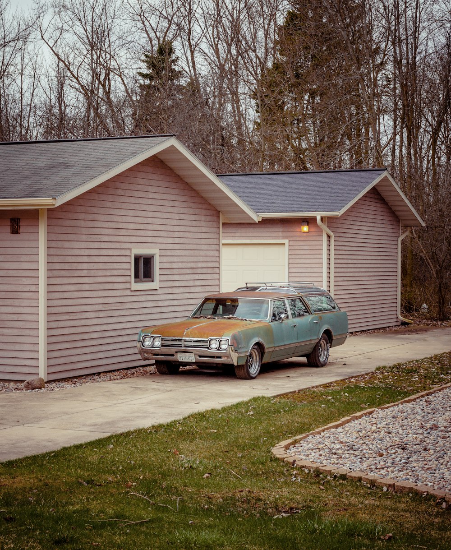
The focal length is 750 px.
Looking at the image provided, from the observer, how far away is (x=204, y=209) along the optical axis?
16641mm

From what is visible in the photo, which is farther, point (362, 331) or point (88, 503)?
point (362, 331)

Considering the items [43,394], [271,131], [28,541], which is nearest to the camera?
[28,541]

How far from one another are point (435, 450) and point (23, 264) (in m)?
7.65

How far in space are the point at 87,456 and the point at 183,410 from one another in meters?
2.63

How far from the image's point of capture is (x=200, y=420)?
8898 mm

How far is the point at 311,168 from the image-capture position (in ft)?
109

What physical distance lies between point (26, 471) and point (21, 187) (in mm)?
6500

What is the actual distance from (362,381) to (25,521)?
7.97 m

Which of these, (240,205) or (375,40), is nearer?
(240,205)

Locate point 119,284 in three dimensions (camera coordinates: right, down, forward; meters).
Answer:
(-1.98, 0.18, 14.06)

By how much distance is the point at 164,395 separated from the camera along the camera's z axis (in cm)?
1101

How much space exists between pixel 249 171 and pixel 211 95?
12.8 ft

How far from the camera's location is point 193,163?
589 inches

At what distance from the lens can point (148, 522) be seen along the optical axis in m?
5.41

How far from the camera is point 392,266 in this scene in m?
24.5

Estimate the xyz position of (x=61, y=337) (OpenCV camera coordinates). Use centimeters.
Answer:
(-274, 104, 1256)

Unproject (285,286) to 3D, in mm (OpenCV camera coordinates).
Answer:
(1270, 238, 15891)

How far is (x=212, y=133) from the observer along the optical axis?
34.2 m

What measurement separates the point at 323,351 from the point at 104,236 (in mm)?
4781

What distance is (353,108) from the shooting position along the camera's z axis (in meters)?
31.7

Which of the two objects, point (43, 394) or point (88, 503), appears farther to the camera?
point (43, 394)

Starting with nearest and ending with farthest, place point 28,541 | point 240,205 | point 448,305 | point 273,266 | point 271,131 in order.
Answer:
point 28,541
point 240,205
point 273,266
point 448,305
point 271,131
